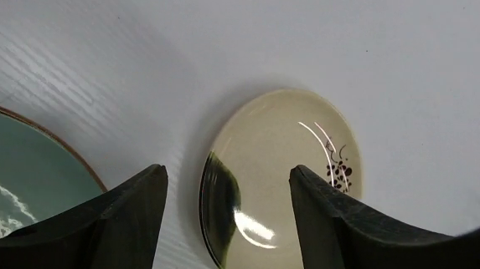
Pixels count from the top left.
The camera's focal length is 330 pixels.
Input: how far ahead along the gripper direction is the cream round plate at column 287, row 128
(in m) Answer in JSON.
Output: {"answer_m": 0.084}
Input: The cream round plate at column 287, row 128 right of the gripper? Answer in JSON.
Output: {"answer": true}
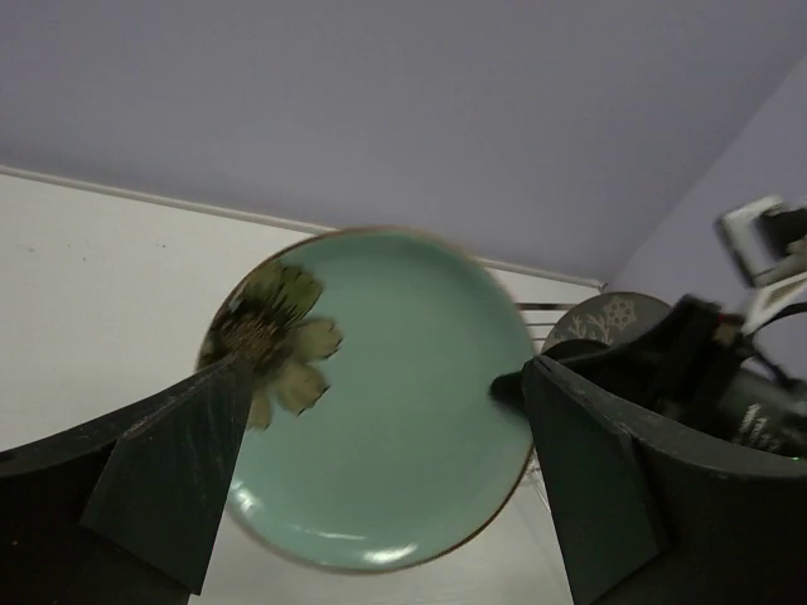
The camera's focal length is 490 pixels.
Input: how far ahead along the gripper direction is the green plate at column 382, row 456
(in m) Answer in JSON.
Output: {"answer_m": 0.028}
